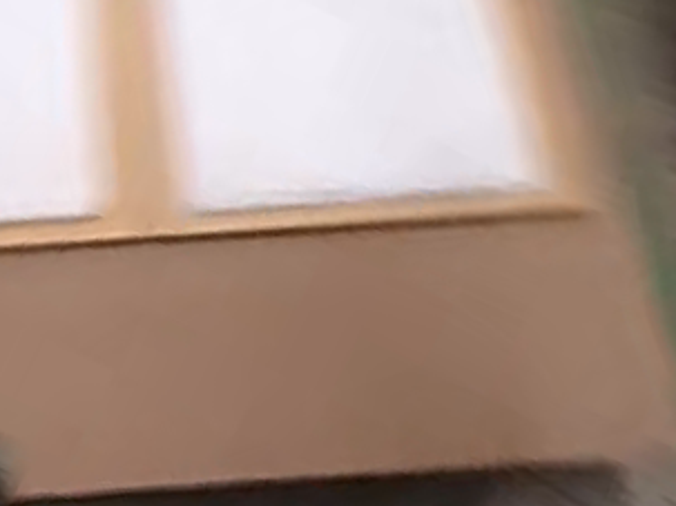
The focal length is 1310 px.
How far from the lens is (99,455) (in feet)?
5.18

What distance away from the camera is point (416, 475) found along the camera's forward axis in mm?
1612

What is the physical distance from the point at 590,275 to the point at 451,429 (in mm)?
247

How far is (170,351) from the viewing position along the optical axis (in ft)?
5.32

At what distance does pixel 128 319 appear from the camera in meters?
1.62

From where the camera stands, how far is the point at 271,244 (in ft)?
5.39

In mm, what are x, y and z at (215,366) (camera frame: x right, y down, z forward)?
(-153, 142, 1624)

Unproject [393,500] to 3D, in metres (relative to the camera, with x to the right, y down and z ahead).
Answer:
(0.066, 0.303, 1.611)

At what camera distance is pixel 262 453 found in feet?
5.28

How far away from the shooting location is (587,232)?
5.403 feet

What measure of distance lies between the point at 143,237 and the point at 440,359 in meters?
0.39

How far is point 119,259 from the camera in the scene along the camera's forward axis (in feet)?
5.32

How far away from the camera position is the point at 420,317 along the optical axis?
1.63 metres

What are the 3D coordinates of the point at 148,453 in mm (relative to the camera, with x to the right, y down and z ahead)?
(-234, 248, 1592)
